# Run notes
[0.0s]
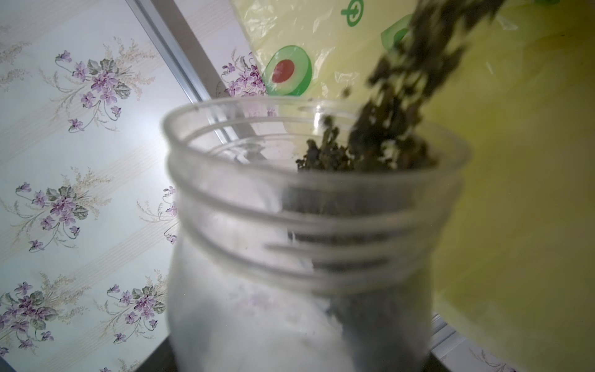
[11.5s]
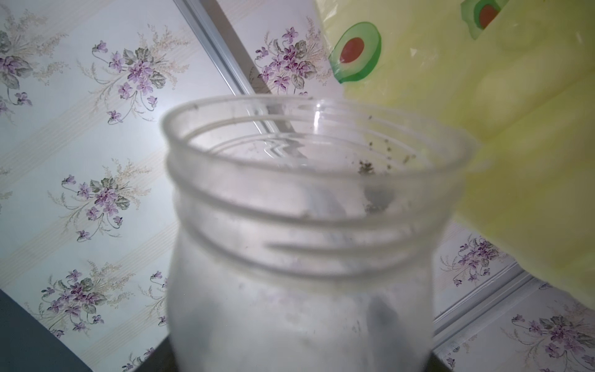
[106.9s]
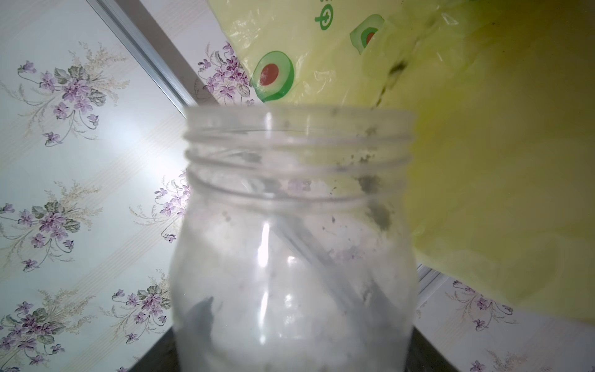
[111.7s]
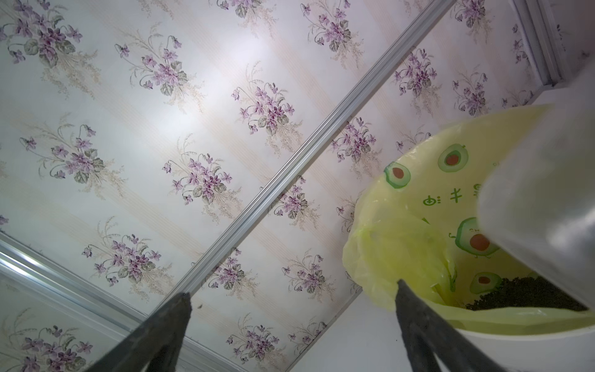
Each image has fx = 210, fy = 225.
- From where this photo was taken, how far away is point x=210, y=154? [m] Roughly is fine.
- Roughly 0.47 m
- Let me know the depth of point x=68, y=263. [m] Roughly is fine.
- Roughly 0.42 m
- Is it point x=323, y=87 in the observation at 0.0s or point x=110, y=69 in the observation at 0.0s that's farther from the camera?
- Point x=110, y=69 in the observation at 0.0s
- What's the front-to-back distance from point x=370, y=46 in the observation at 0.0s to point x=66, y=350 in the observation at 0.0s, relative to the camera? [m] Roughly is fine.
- Roughly 0.23 m
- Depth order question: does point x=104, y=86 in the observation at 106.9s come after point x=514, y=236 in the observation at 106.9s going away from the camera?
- Yes
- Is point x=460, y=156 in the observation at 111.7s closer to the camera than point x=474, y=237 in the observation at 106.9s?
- No
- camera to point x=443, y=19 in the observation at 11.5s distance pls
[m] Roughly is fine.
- Roughly 0.16 m
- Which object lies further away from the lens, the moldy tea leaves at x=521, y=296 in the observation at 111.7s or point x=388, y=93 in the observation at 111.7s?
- Point x=388, y=93 in the observation at 111.7s
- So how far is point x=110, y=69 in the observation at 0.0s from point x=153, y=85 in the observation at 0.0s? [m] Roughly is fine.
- Roughly 0.07 m
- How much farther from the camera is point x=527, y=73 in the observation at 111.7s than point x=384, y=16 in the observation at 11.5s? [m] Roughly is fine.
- 0.45 m
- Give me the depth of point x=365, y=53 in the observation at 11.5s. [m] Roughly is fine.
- Roughly 0.17 m
